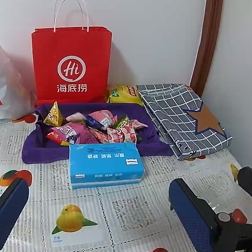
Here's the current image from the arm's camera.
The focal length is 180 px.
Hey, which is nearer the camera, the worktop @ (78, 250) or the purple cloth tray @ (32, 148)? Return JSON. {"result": "worktop"}
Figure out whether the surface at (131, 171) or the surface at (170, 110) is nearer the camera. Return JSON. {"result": "surface at (131, 171)"}
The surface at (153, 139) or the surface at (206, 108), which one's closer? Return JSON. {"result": "surface at (153, 139)"}
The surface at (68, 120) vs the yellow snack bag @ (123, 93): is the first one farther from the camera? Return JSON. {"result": false}
